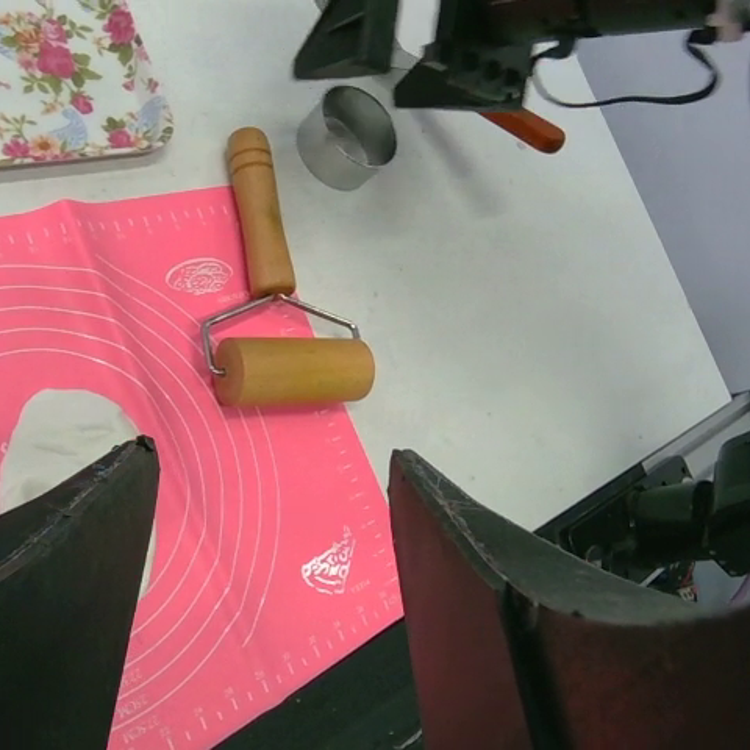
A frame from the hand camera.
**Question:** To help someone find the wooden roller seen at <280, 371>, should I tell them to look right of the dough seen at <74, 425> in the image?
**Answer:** yes

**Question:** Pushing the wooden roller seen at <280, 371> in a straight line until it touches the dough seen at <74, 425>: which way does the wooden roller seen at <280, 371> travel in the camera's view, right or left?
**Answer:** left

